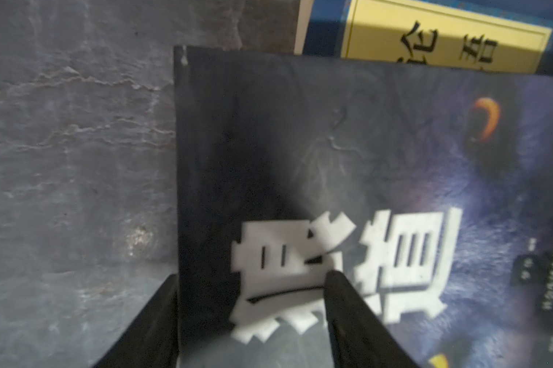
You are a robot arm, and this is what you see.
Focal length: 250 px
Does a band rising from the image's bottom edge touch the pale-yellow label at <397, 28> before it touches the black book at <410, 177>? no
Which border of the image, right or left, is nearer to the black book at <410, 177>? right
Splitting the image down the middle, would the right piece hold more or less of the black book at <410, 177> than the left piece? more
